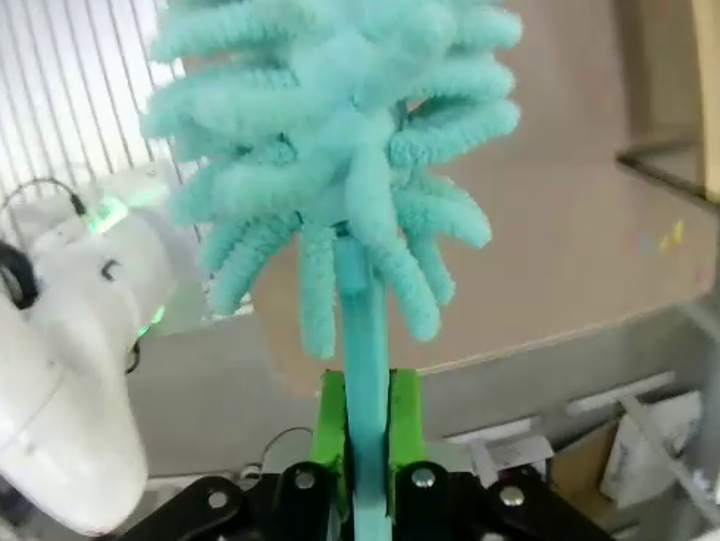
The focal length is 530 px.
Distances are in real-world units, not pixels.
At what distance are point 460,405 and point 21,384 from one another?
64.48 inches

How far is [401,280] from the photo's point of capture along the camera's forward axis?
0.105 meters

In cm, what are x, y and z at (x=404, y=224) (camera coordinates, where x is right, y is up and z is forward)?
(0.9, 0.9, 10.6)

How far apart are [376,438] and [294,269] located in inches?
18.27

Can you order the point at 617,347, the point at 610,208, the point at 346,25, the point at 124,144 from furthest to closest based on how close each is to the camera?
the point at 617,347
the point at 124,144
the point at 610,208
the point at 346,25

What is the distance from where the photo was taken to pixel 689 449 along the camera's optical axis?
1473 millimetres

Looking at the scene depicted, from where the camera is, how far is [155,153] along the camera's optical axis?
643 millimetres

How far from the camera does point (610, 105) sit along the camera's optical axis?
524 mm

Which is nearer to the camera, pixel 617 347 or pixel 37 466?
pixel 37 466

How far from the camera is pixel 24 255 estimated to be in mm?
673

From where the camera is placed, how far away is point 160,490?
181.7 centimetres

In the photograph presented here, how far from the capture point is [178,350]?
161.4 cm

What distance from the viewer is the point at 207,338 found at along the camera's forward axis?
160.9cm

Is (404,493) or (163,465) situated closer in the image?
(404,493)

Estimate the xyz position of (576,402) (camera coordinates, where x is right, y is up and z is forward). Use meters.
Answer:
(0.816, -0.497, 1.845)

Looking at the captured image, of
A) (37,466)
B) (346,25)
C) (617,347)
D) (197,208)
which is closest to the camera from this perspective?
(346,25)

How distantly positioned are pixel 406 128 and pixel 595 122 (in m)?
0.519

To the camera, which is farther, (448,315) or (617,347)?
(617,347)

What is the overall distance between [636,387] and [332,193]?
6.924 feet

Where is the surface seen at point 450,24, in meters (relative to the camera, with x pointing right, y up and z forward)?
(0.015, 0.041, 0.082)

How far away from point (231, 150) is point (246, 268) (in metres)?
0.025

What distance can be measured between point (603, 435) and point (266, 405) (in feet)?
4.273

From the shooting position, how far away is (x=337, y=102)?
90 millimetres
